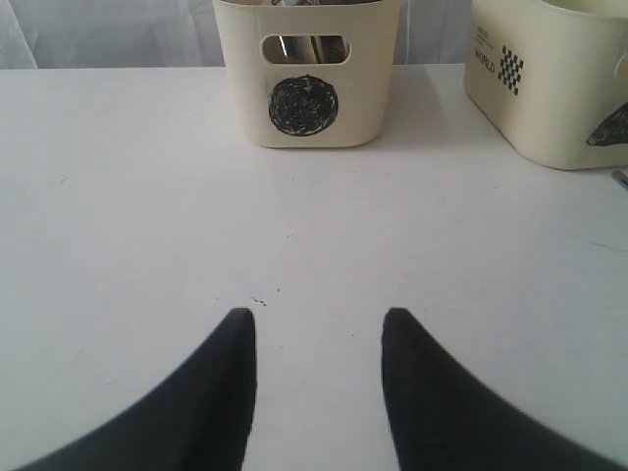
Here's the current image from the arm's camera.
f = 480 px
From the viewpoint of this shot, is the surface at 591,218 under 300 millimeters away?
Nope.
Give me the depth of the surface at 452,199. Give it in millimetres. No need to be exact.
Estimated at 425 millimeters.
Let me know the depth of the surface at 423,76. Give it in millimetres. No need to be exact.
Close to 657 millimeters.
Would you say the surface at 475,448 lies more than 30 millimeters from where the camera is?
Yep.
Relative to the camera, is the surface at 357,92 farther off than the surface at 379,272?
Yep.
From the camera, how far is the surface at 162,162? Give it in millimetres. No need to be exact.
Close to 487 millimeters.
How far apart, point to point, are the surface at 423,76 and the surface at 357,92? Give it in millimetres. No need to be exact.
It's about 241 millimeters.
